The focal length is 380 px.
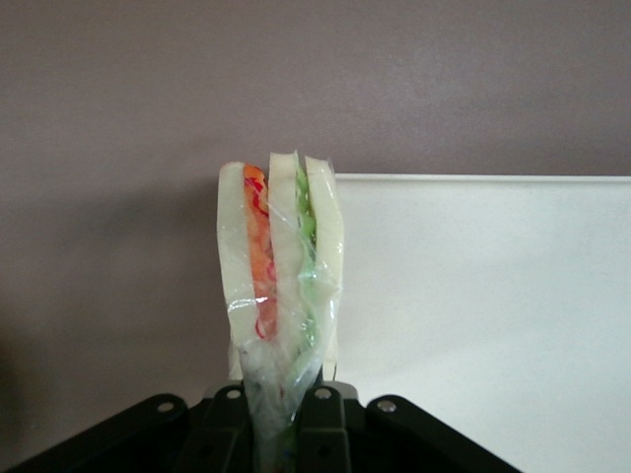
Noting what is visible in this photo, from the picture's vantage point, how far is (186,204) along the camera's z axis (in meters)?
0.239

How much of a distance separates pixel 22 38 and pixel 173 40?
3.26 inches

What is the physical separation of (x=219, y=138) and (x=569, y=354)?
11.18 inches

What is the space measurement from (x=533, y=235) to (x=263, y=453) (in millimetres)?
223

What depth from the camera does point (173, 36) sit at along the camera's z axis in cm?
21.7

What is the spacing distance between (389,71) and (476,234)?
4.57 inches

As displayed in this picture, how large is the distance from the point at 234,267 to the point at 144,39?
0.538 feet

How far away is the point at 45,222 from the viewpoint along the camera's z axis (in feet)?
0.780

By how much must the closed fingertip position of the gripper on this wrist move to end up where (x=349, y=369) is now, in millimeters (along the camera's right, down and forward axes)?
(34, 36, 102)

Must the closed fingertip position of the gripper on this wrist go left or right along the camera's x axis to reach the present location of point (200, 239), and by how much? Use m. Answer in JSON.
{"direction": "left", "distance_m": 0.063}

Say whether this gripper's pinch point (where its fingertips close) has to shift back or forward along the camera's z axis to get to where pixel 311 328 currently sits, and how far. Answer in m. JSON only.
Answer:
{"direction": "back", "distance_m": 0.038}

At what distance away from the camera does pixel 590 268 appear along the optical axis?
25.9 cm

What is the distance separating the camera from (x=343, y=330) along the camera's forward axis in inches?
10.13

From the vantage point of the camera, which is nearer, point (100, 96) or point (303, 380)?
point (303, 380)

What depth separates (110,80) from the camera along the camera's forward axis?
0.220 meters

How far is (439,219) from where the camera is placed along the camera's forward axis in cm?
24.6

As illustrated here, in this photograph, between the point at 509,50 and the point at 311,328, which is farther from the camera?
the point at 509,50

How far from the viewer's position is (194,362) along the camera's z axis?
264 mm

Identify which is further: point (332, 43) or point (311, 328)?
point (332, 43)

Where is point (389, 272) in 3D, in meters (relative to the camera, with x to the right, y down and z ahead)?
(0.047, 0.020, 0.250)

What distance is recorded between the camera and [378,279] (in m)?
0.251

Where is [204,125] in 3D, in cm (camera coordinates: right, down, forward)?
(-6.8, -7.0, 22.8)

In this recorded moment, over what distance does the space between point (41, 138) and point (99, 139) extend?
3.3 centimetres

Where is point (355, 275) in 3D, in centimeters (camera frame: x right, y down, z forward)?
(2.4, 2.2, 24.9)

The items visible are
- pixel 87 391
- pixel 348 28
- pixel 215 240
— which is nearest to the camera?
pixel 348 28

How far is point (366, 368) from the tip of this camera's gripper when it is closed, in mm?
118

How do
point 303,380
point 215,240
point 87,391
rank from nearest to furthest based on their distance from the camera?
1. point 303,380
2. point 215,240
3. point 87,391
